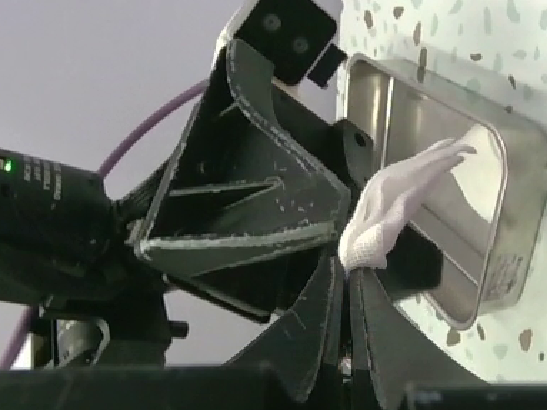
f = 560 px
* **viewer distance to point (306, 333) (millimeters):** 94
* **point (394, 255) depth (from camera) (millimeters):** 165
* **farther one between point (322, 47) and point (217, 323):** point (217, 323)
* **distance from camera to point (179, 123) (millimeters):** 669
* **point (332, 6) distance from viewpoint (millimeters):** 659
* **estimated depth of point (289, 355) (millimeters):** 85
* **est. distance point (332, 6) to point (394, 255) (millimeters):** 554
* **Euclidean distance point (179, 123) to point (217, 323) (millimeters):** 305
